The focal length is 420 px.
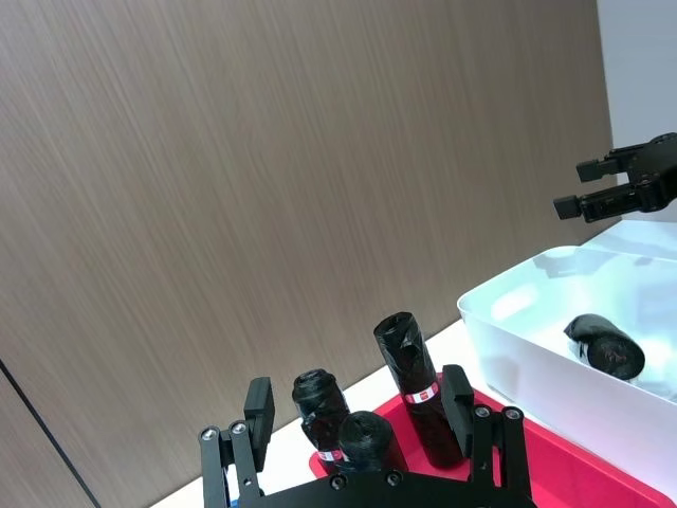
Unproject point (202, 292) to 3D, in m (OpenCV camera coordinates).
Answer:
(-0.168, 0.053, 0.507)

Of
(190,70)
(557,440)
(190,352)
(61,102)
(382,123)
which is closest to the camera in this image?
(557,440)

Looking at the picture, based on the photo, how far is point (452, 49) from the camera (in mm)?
618

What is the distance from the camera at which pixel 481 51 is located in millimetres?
642

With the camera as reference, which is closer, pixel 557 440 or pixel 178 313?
pixel 557 440

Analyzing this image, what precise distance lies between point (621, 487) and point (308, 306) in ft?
1.247

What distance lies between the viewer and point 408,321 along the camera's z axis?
1.311ft

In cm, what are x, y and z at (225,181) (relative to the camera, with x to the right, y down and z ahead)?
(-13.9, -8.1, 50.3)

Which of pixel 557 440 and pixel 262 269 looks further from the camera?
pixel 262 269

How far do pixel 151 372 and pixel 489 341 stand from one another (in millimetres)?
393

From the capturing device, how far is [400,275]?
630mm

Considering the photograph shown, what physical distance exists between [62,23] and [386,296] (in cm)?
50.4

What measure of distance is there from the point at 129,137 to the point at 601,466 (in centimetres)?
53.2

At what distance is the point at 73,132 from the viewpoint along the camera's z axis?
43.0 cm

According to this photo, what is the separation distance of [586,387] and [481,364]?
157mm

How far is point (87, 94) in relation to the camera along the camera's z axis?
1.417 ft

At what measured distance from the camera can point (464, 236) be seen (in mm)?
674

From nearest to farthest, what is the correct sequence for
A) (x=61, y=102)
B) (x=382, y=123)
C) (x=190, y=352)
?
(x=61, y=102)
(x=190, y=352)
(x=382, y=123)

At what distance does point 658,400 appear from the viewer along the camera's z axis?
0.963 ft

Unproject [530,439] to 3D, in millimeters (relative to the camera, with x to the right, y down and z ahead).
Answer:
(166, 167, 361)

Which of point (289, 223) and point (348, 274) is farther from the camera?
point (348, 274)

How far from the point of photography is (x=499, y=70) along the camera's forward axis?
661 millimetres

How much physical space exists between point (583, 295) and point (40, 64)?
2.242 feet
